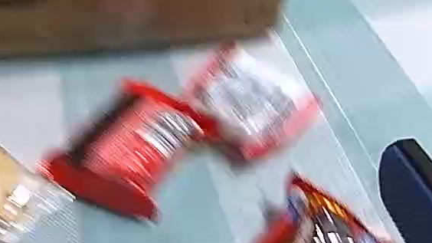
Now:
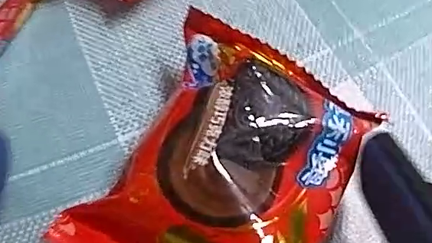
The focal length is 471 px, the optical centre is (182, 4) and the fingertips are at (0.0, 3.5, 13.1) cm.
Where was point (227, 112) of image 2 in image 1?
[309, 233]
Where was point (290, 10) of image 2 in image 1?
[349, 175]
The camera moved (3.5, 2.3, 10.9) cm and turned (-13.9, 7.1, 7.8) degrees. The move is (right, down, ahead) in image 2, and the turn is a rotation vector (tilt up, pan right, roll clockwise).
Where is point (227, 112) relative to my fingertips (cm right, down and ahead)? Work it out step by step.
In image 1: (309, 233)
Lens distortion: too large to triangulate
Depth by eye ≈ 12.2 cm
Right of the camera = (x - centre x) × depth / focal length = (227 - 182) × 12.2 / 471 = 1.2 cm
Down from the camera = (y - centre y) × depth / focal length = (112 - 4) × 12.2 / 471 = 2.8 cm
From the fingertips = (right, down, depth) - fingertips = (1.2, 2.8, 12.2) - (0.0, 3.5, 13.1) = (1.2, -0.7, -0.9) cm
Between the fingers? yes
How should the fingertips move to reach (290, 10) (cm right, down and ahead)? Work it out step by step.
In image 1: (349, 175)
Lens distortion: too large to triangulate
Depth by eye ≈ 20.0 cm
Right of the camera = (x - centre x) × depth / focal length = (290 - 182) × 20.0 / 471 = 4.6 cm
Down from the camera = (y - centre y) × depth / focal length = (10 - 4) × 20.0 / 471 = 0.3 cm
From the fingertips = (right, down, depth) - fingertips = (4.6, 0.3, 20.0) - (0.0, 3.5, 13.1) = (4.6, -3.2, 6.9) cm
Between the fingers? no
